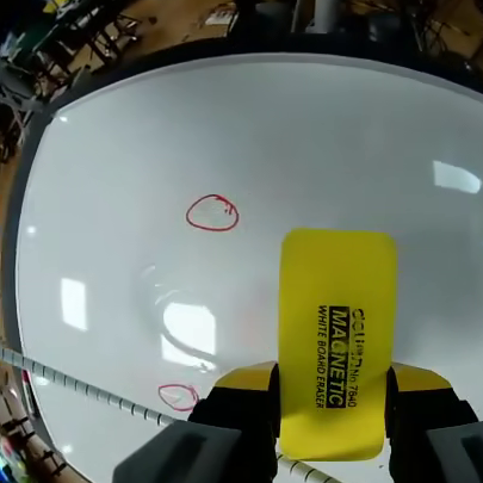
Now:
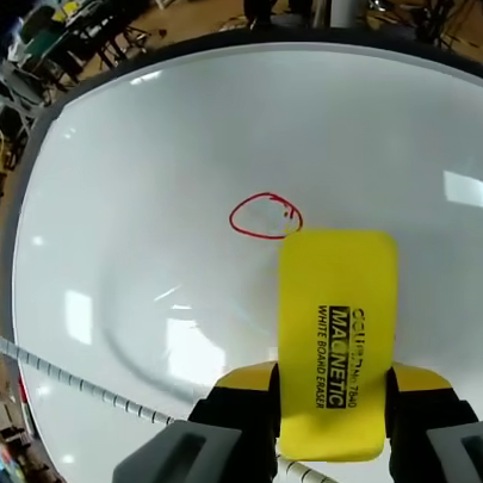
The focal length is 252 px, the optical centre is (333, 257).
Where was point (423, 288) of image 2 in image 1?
hidden
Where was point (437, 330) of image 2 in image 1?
hidden
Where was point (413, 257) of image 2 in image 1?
hidden
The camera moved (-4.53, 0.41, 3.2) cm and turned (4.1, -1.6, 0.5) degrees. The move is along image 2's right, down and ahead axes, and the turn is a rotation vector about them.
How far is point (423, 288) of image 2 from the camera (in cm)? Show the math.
Same point in image 1: hidden, so can't triangulate
Depth by eye ≈ 13.7 cm
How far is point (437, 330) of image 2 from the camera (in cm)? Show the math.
Same point in image 1: hidden, so can't triangulate
Depth by eye ≈ 13.4 cm
